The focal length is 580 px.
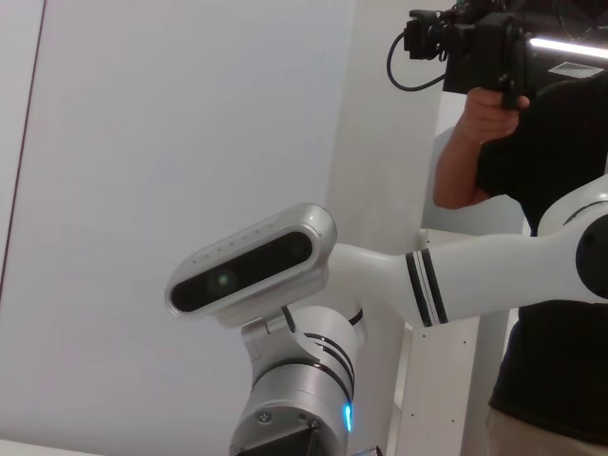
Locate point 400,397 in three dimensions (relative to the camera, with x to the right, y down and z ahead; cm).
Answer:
(29.9, 48.5, 169.0)

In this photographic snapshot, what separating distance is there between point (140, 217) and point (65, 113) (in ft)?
0.519

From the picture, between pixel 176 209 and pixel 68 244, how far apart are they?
0.457ft

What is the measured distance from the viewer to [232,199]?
75.5 cm

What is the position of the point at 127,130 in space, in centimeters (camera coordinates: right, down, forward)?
(-21.6, -12.8, 73.9)

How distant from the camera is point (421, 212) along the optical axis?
69.78 inches

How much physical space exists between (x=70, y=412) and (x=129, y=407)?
7.2 cm

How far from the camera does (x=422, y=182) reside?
1.771 m

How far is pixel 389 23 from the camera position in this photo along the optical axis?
1745mm

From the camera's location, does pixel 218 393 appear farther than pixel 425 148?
No

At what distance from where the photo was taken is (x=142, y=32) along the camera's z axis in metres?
0.740

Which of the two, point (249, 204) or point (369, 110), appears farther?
point (369, 110)

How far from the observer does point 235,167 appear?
0.756 meters

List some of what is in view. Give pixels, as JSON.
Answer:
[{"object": "person", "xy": [541, 142]}]

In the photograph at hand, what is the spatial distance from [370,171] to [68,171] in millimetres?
1147

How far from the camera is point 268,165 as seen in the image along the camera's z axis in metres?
0.762

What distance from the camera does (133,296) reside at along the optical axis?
74.1cm
